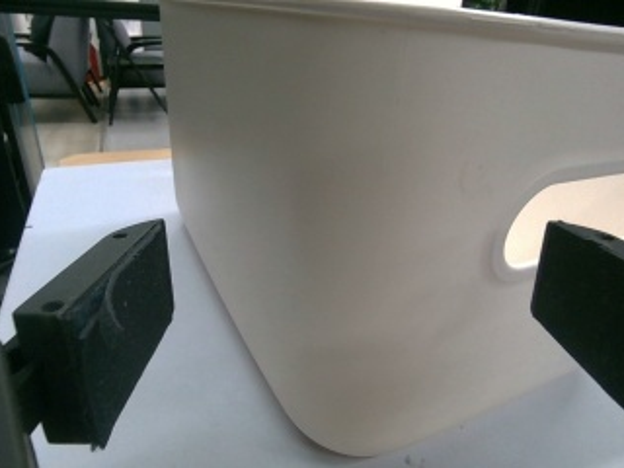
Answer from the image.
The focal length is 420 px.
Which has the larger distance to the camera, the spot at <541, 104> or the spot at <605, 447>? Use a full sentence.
Comparing the spot at <541, 104> with the spot at <605, 447>, the object at greater depth is the spot at <605, 447>.
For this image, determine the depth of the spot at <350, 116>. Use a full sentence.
The range from the camera to the spot at <350, 116> is 9.8 cm.
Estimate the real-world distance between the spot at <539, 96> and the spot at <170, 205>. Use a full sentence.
The direct distance between the spot at <539, 96> and the spot at <170, 205> works out to 29.6 cm.
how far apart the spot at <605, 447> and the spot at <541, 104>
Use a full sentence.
distance from the spot at <605, 447> to the spot at <541, 104> is roughly 15.4 cm
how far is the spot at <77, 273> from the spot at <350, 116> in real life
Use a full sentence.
The distance from the spot at <350, 116> to the spot at <77, 273> is 6.5 cm.
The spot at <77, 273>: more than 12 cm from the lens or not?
nope
